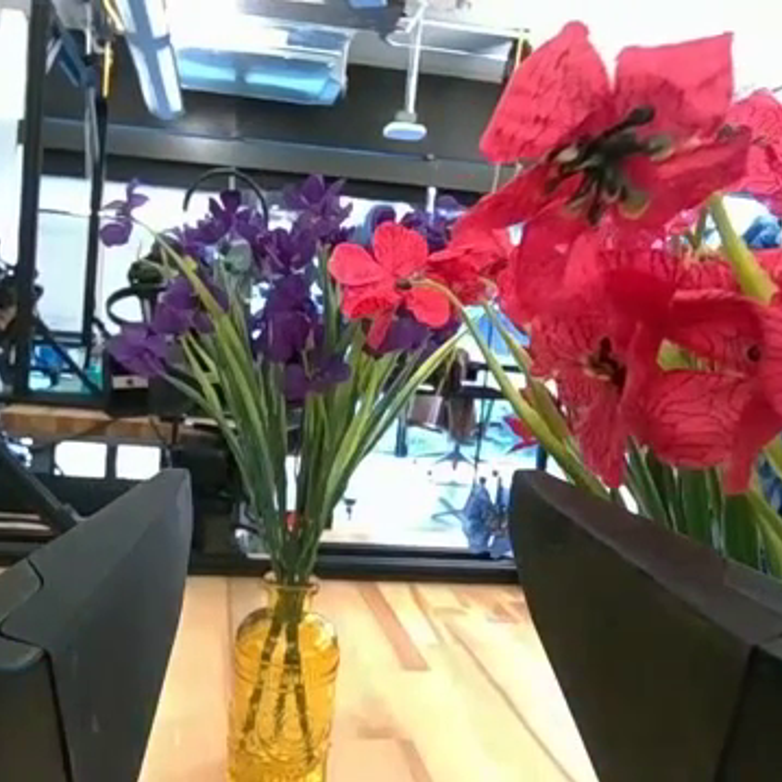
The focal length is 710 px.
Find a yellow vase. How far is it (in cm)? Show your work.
Location: (288, 641)
Opposite edges: (234, 679), (334, 686)
Size in pixels = sqrt((334 - 234)**2 + (686 - 679)**2) = 100 px
Physical size ~ 5.9 cm
Depth = focal length * physical size / size in pixels = 710 * 5.9 / 100 = 41.9 cm
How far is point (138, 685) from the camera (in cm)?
8.1
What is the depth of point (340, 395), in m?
0.38
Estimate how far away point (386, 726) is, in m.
0.49
